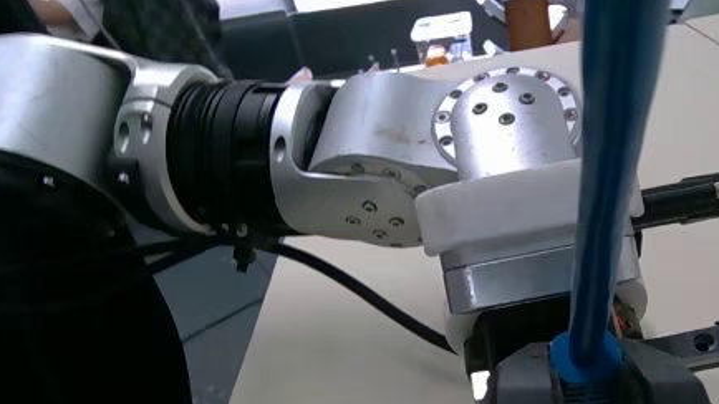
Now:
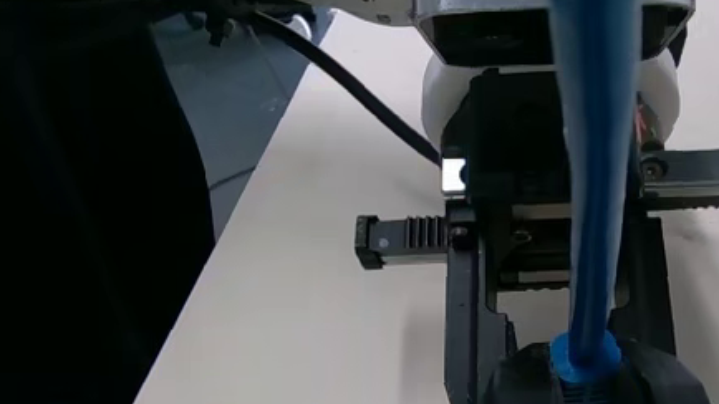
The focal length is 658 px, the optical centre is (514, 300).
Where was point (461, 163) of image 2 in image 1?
[480, 375]
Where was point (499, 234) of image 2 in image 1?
out of view
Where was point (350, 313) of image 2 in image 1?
out of view
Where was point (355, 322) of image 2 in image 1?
out of view
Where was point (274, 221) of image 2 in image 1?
out of view
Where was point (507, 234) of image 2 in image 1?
out of view
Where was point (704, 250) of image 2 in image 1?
out of view
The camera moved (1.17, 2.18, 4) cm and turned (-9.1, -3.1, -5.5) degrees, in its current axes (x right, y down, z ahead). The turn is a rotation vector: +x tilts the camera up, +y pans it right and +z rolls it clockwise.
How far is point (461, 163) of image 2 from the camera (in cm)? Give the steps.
In image 1: (480, 375)
Lens distortion: small
Without the rotation = (480, 375) rotated by (9.1, 3.1, 5.5) degrees = (514, 268)
Disparity in y = 268 - 163 = 105 px
Pixels from centre = 268 - 300 = -32 px
Depth = (focal length · move down - pixels from centre · move ahead) / disparity = (658 · 2.18 - (-32) · 4) / 105 = (1434.44 - (-128)) / 105 = 1562.44 / 105 = 14.9 cm
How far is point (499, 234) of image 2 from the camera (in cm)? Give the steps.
In image 1: out of view, so can't triangulate
Estimated depth ≈ 14.6 cm
